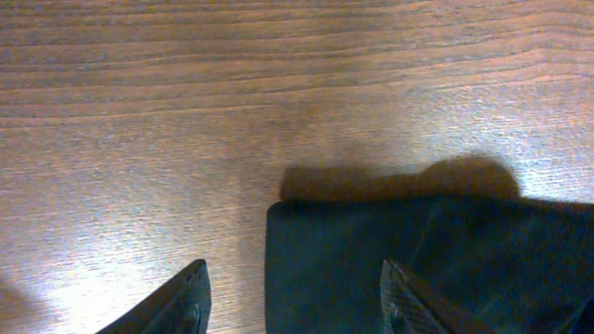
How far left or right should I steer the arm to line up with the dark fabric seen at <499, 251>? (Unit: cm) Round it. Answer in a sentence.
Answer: Seen from the wrist camera, the dark fabric seen at <499, 251> is offset from the fingertips by 13 centimeters to the right.
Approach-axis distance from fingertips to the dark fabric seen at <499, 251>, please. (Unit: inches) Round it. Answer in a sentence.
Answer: Looking down the gripper's axis, the fingertips are behind the dark fabric seen at <499, 251> by 3 inches.
